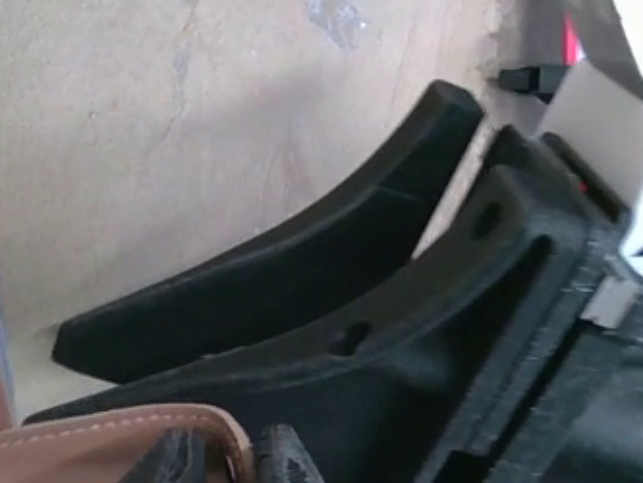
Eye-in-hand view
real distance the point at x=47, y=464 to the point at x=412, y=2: 26.8 centimeters
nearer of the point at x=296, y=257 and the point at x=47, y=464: the point at x=47, y=464
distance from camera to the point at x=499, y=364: 15.0 centimeters
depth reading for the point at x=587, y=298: 14.7 centimeters
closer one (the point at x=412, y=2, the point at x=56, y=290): the point at x=56, y=290
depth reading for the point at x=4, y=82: 20.5 centimeters
